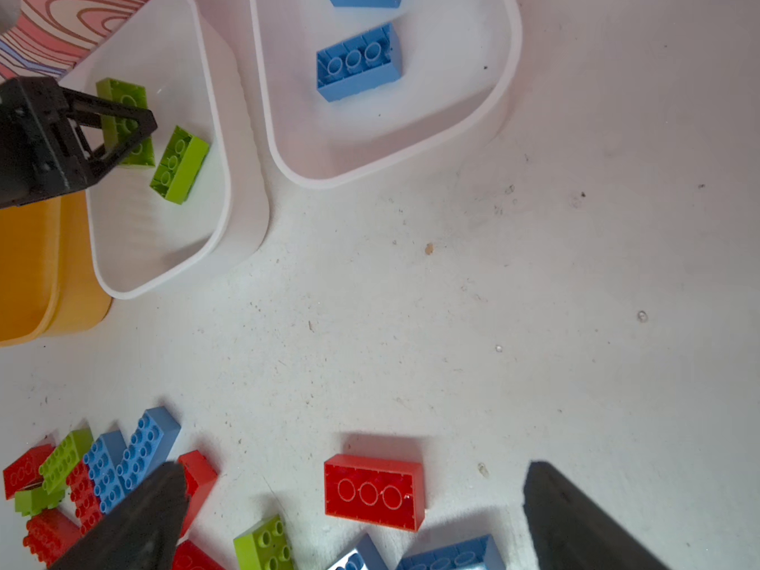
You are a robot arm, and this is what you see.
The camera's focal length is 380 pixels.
Compute the depth of the green brick at (121, 96) in camera coordinates. Use centimeters. Digits only.
31.5

How long is the red brick at (375, 507), in centimeters? Digits only.
6.7

Compare the blue bricks with the end tub: which one is closer to the camera?
end tub

